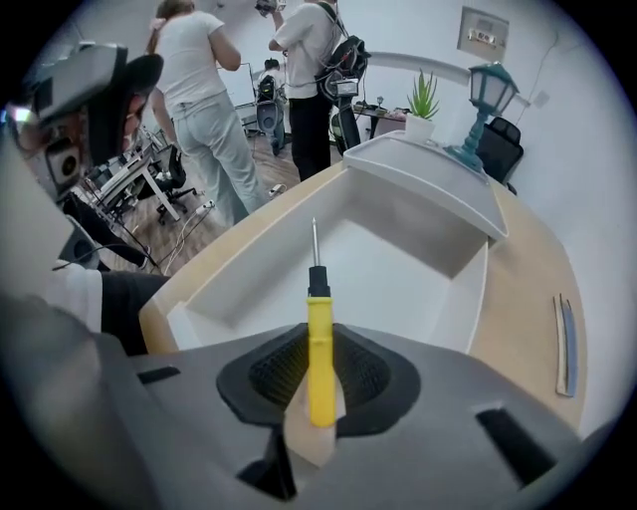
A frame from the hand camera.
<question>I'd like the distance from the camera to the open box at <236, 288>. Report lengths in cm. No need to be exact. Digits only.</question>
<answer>12</answer>
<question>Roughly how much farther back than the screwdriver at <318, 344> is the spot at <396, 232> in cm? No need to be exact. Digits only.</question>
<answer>7</answer>
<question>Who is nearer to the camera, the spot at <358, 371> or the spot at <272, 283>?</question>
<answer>spot at <358, 371></answer>
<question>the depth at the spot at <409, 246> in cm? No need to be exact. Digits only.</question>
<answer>16</answer>
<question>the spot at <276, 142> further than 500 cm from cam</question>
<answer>no</answer>
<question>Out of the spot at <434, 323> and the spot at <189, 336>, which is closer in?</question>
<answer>spot at <189, 336></answer>
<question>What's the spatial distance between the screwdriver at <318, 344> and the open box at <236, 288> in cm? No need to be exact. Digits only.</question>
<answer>8</answer>
